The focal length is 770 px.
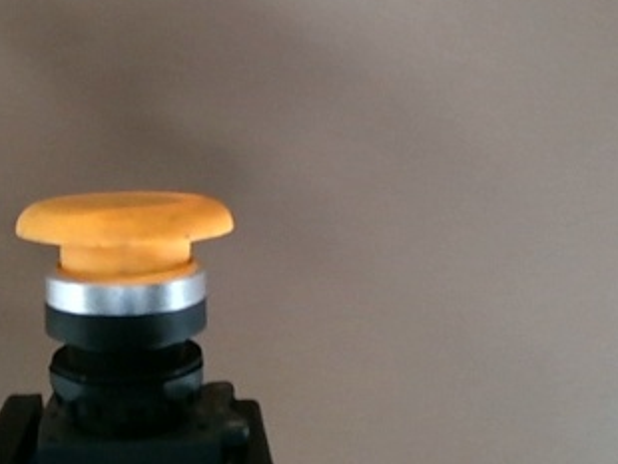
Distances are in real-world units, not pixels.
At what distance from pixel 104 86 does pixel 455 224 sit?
0.148 metres

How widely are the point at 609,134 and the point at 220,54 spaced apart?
0.499 feet

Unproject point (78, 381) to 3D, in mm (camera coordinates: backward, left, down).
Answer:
(-132, 40, 26)

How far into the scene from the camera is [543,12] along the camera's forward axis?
290mm

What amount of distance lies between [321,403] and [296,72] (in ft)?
0.476

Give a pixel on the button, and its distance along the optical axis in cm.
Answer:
(124,228), 12.7 cm

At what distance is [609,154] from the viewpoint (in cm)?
31.6

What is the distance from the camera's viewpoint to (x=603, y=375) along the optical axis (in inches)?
14.03

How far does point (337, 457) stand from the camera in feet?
1.167

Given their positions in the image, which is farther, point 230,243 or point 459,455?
point 459,455

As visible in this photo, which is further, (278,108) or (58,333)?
(278,108)

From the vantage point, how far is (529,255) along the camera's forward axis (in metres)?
0.329

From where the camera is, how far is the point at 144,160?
0.950 ft

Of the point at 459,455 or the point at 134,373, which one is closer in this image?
the point at 134,373

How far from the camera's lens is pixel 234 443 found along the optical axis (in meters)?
0.137

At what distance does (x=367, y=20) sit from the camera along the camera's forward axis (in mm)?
281

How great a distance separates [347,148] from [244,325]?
0.085 metres

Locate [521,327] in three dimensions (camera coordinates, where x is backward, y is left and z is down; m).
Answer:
(-0.342, -0.086, 0.039)
